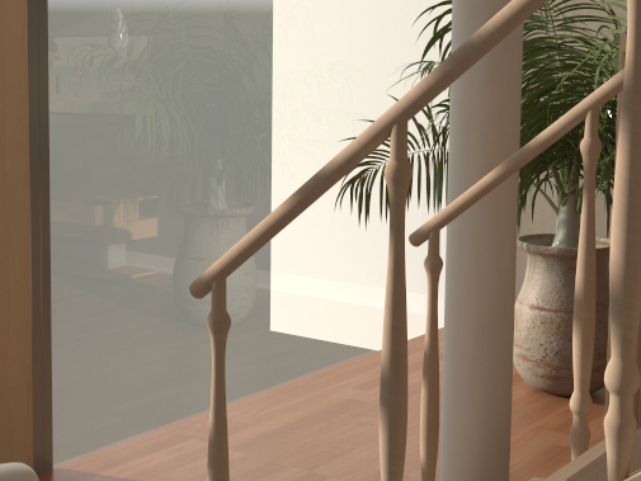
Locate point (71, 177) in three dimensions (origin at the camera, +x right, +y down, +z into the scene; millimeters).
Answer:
(-958, -243, 4266)

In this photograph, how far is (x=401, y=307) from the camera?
82.7 inches

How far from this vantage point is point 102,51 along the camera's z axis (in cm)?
433

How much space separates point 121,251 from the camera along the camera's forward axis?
4541mm

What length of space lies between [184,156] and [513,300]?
1.90 metres

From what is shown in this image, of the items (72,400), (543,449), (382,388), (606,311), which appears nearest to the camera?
(382,388)

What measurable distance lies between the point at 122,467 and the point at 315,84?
7.17 ft

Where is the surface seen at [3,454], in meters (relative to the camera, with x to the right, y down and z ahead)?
(-1.17, 0.79, 4.10)

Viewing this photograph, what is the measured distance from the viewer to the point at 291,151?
547cm

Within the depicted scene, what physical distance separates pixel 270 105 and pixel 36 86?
1488 mm

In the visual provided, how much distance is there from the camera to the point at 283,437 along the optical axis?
4798 millimetres

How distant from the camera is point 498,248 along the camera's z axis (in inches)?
131

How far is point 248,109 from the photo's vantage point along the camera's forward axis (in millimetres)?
5149

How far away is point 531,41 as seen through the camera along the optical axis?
5390mm

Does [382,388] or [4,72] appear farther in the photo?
[4,72]

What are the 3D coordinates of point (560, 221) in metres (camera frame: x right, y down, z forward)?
(1.13, -0.09, 5.51)

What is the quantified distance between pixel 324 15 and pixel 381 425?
12.3 feet

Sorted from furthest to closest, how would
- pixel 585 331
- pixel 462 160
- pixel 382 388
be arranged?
pixel 462 160
pixel 585 331
pixel 382 388

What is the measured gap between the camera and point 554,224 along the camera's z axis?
6753 mm

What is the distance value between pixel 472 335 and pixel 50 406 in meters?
1.78

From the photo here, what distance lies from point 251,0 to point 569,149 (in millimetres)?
1642

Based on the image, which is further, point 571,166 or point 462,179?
point 571,166

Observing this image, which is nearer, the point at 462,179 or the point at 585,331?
the point at 585,331
